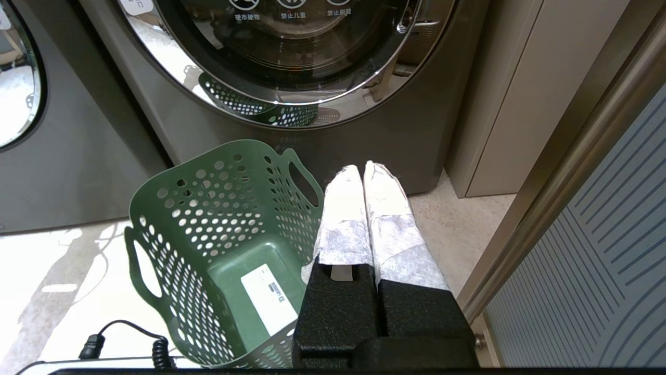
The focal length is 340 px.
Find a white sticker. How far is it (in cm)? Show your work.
Position in the image: (268, 296)
Endpoints: (254, 307), (282, 291)
Size in the image = sqrt((282 - 254)**2 + (307 - 291)**2) = 32 px
True size ~ 6.8 cm
Distance = focal length * true size / size in the image = 340 * 6.8 / 32 = 72.2 cm
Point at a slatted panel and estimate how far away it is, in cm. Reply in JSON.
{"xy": [599, 234], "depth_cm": 31.8}
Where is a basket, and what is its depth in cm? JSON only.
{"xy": [218, 234], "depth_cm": 75.5}
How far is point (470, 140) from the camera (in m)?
0.763
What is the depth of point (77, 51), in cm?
57.9
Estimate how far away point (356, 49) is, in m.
0.568
